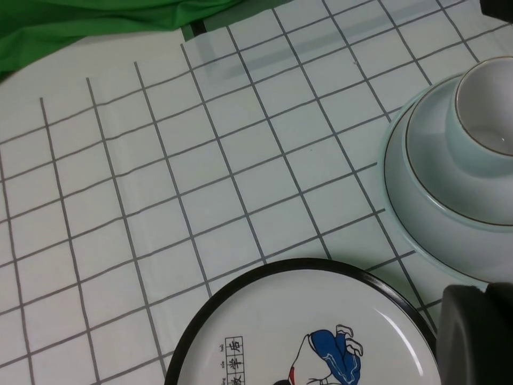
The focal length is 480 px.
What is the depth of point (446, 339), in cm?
11.2
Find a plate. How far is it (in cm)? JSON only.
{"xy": [305, 324], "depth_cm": 34.6}
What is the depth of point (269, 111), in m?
0.43
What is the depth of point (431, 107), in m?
0.36
